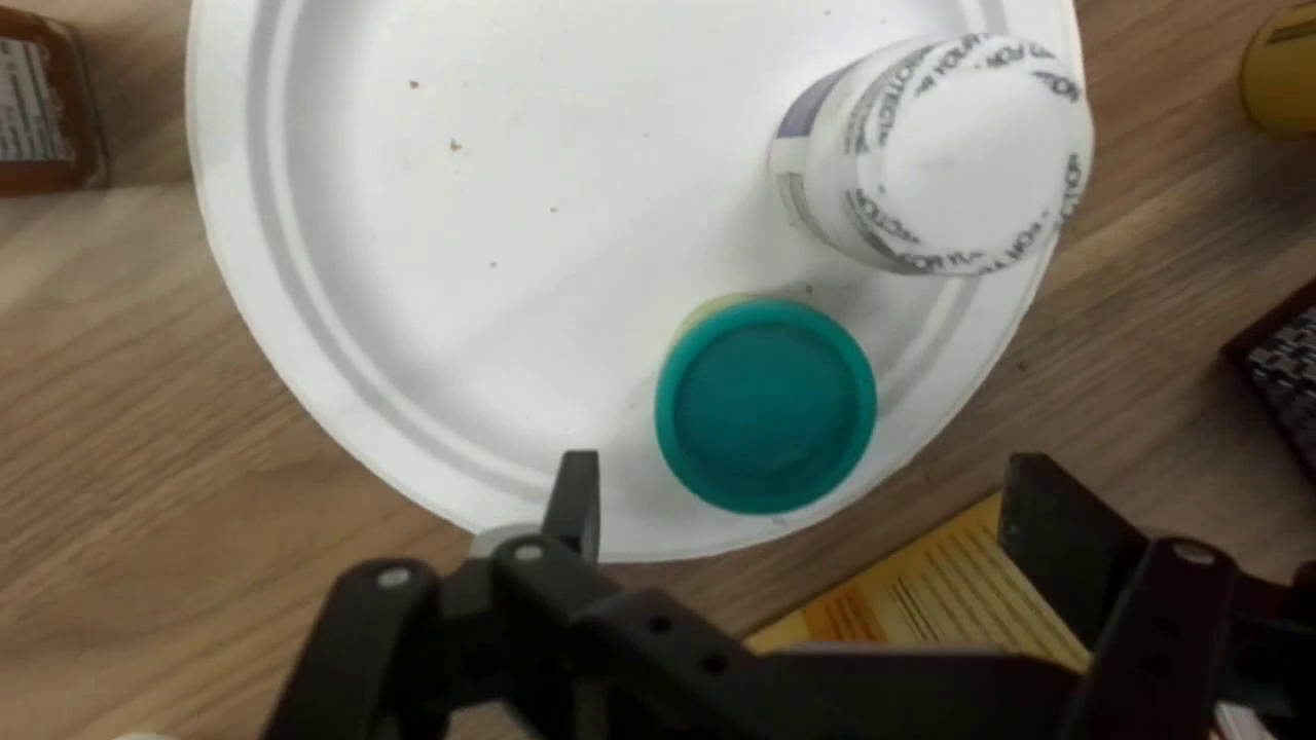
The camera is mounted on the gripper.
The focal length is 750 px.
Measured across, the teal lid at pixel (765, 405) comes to 2.0 in.
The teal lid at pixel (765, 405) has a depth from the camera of 6.8 in.
